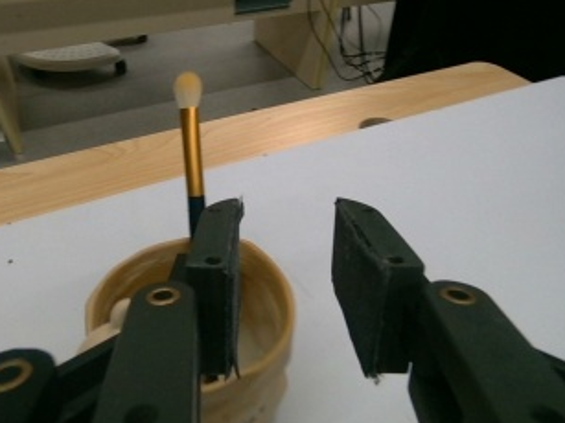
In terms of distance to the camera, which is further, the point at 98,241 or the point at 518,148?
the point at 518,148

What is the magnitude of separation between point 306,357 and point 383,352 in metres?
0.142

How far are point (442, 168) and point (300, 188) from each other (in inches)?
4.93

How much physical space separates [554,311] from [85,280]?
11.25 inches

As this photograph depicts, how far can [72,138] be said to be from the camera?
1299 millimetres

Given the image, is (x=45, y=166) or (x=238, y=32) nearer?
(x=45, y=166)

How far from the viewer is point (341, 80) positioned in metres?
1.738

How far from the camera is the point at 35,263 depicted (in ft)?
0.792

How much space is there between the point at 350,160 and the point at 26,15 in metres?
1.123

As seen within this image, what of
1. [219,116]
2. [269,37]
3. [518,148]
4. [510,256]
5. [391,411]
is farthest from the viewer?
[269,37]

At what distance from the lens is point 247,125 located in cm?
40.6

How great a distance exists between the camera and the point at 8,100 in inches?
49.30

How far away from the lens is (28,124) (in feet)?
4.372

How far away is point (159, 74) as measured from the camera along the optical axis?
5.416 feet

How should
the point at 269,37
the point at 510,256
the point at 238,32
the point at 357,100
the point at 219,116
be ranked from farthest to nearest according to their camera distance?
the point at 238,32 → the point at 269,37 → the point at 219,116 → the point at 357,100 → the point at 510,256

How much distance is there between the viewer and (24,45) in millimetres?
1063

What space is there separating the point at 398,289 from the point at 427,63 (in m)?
1.462

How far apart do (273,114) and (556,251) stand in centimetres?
27.0

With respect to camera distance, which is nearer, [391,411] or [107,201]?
[391,411]

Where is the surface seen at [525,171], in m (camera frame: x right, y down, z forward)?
(0.203, -0.033, 0.353)

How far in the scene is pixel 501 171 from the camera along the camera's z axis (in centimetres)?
35.1

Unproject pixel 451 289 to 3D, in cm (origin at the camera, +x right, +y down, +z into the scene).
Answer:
(3.1, 1.4, 7.7)

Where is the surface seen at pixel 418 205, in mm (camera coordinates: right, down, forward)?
(102, -5, 312)
